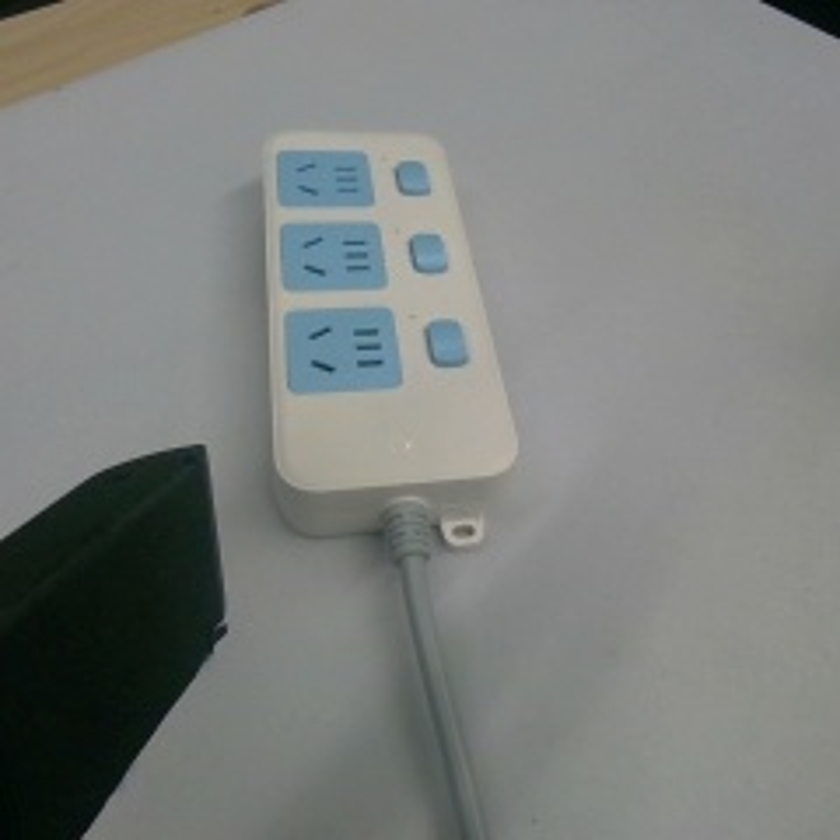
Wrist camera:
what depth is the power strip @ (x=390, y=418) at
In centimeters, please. roughly 22.7 centimeters
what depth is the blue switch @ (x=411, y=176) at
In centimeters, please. roughly 29.0 centimeters
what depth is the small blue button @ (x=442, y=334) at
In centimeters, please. roughly 24.8 centimeters
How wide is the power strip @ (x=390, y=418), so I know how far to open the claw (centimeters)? roughly 7.0 centimeters
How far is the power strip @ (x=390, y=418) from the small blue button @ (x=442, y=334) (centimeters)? roughly 3.7 centimeters
